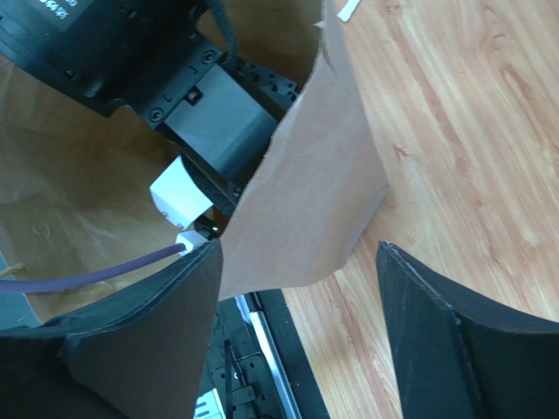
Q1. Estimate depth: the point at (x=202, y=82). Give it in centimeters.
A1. The depth is 18.2 cm.

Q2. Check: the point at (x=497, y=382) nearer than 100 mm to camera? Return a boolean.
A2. true

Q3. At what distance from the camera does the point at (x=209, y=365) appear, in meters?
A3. Roughly 0.482 m.

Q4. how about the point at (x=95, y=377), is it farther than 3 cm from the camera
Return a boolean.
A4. true

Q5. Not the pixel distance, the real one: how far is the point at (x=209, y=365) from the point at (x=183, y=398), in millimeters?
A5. Looks like 407 mm.

